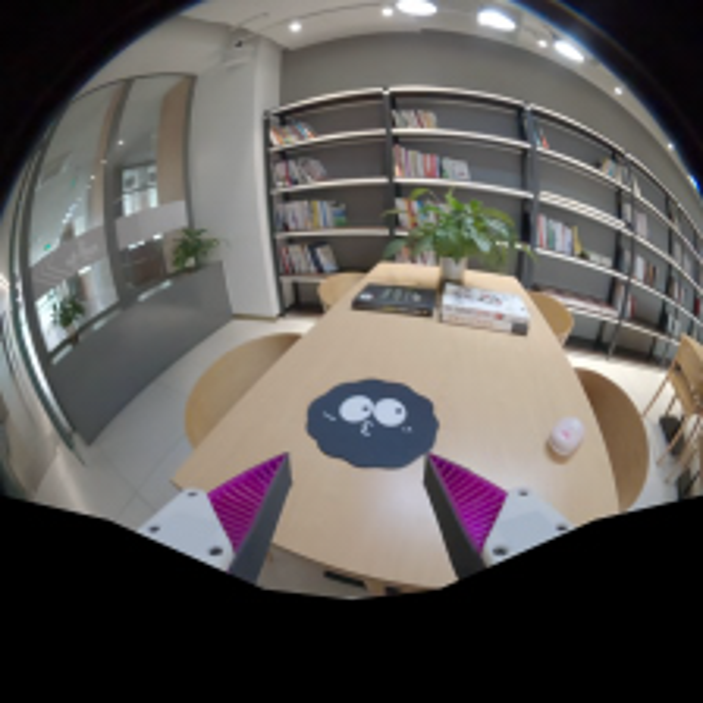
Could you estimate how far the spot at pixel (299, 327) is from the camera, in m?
roughly 2.533 m
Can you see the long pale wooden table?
yes
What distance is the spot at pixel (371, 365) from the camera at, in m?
roughly 0.580 m
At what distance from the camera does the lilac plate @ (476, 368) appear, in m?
no lilac plate visible
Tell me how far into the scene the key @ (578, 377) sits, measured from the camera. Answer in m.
not in frame
